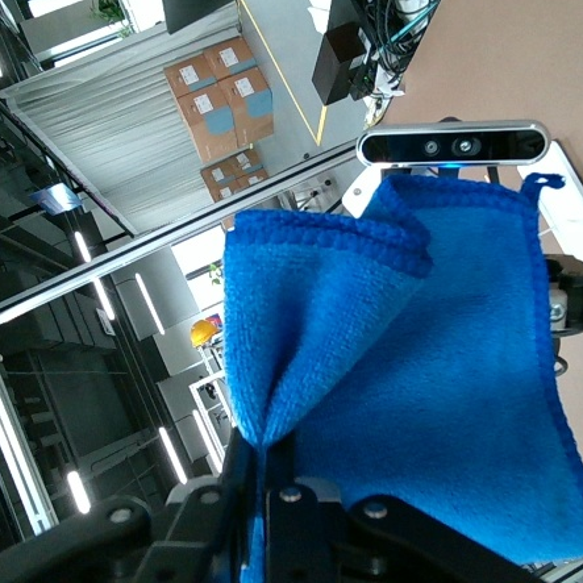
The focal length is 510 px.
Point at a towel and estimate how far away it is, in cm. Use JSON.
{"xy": [425, 371], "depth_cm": 16.3}
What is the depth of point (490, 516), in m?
0.152
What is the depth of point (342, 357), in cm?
14.8
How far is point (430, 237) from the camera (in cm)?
15.9
